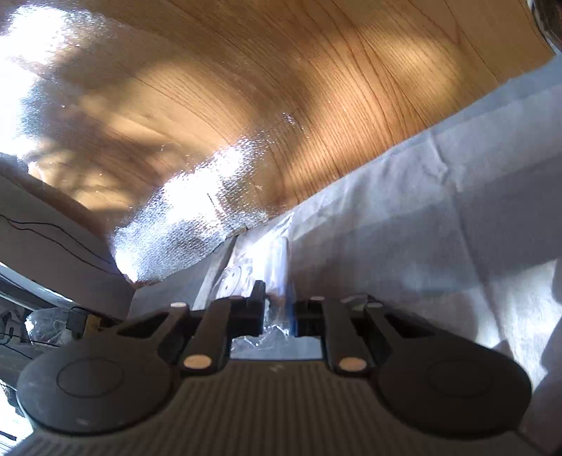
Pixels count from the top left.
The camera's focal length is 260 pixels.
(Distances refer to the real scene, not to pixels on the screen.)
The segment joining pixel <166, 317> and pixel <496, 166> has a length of 188 mm.
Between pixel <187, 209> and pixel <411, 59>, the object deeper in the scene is pixel <187, 209>.
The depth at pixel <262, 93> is 226 mm.
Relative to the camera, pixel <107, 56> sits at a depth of 175 mm.
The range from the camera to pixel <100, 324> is 537 mm.
